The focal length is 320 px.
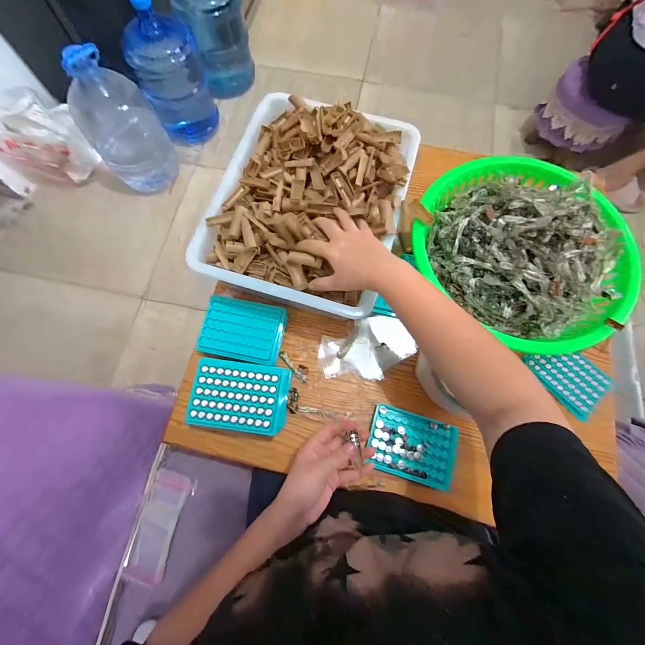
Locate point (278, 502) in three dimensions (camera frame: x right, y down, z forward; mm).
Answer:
(-55, 223, 391)

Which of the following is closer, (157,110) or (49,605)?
(49,605)

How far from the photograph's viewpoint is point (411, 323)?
391 millimetres

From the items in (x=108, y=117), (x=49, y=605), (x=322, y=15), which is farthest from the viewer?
(x=322, y=15)

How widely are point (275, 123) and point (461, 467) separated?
2.144 ft

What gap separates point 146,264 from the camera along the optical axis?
1.171 metres

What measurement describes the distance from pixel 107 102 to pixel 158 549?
1.214 meters

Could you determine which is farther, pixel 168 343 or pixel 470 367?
pixel 168 343

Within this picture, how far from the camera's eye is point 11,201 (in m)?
1.199

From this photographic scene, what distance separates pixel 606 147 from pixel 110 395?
1.693 metres

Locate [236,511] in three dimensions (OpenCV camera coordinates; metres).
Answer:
(-0.152, 0.334, 0.557)

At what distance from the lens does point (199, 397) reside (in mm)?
446

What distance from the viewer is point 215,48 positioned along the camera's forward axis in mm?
1263

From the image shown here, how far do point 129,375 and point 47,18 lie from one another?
125.7cm

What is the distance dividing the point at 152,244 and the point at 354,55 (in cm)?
129.7

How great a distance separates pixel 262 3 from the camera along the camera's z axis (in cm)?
164.6

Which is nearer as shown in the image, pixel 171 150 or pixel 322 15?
pixel 171 150

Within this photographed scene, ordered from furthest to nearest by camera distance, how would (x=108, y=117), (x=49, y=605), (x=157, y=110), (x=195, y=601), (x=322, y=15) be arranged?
(x=322, y=15), (x=157, y=110), (x=108, y=117), (x=49, y=605), (x=195, y=601)

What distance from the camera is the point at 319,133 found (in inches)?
19.75

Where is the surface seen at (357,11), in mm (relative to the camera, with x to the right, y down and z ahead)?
(175, -1575, 1600)

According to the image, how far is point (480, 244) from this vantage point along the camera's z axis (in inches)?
20.06

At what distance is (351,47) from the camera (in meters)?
1.525

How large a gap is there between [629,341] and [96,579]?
1.232 m
